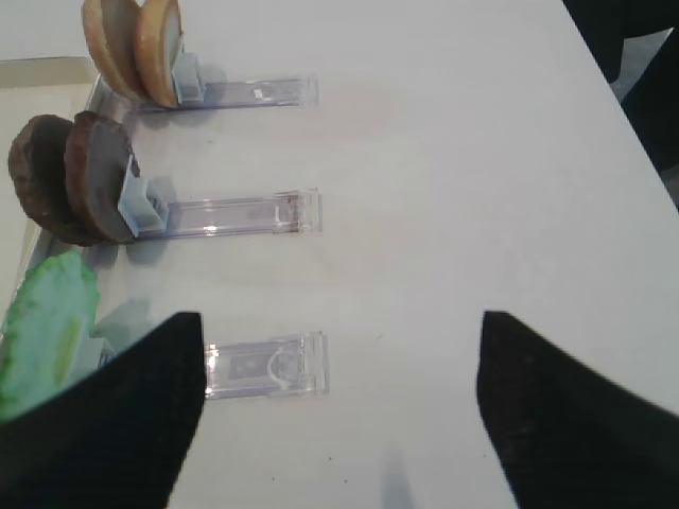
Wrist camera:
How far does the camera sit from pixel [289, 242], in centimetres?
about 38.7 cm
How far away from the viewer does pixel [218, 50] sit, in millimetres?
about 536 mm
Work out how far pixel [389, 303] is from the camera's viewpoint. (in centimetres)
about 35.3 cm
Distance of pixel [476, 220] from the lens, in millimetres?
about 394 mm
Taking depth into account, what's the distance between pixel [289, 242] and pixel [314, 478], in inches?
about 6.5 in
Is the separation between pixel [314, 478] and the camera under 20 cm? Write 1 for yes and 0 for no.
0
